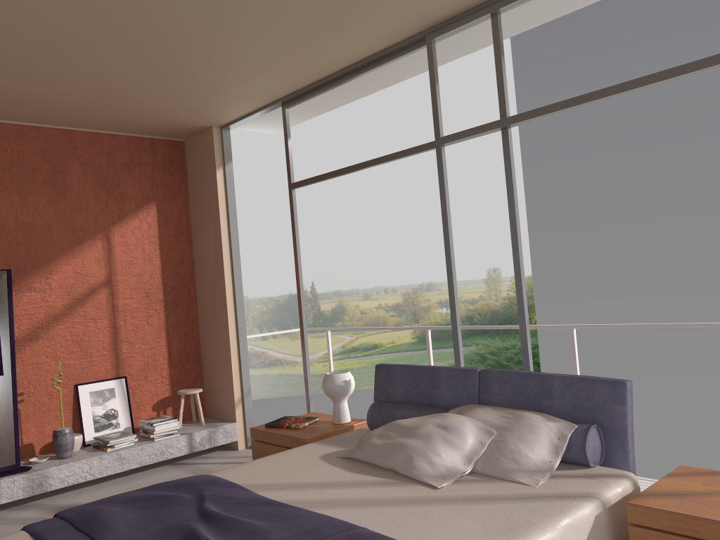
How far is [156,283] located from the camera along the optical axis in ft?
20.3

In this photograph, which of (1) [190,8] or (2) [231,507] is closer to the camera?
(2) [231,507]

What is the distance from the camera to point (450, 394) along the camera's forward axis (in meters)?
3.63

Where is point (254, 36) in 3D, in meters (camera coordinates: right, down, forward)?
(-0.69, -1.52, 4.06)

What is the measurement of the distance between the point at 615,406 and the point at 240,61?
334cm

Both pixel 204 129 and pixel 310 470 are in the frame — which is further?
pixel 204 129

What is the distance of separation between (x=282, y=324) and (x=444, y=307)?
605 centimetres

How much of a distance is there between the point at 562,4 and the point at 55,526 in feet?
13.2

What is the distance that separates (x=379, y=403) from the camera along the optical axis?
12.7 feet

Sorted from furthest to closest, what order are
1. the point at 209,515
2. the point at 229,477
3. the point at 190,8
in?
the point at 190,8
the point at 229,477
the point at 209,515

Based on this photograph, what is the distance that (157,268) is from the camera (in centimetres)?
620

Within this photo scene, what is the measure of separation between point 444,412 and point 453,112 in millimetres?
21318

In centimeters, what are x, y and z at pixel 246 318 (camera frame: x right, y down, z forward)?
(-415, 179, 2281)

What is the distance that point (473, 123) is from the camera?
77.1ft

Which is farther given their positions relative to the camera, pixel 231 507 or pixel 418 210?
pixel 418 210

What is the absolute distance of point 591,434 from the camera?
2852mm

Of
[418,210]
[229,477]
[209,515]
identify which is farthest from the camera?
[418,210]

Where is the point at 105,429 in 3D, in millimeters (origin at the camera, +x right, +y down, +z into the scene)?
(-2309, 1449, 5650)

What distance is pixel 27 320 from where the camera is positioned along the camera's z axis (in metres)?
5.37

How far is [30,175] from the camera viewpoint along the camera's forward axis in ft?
17.9

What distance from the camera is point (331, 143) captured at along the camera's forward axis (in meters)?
23.2

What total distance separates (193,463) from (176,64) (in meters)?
3.47

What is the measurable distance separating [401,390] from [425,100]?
20.9m
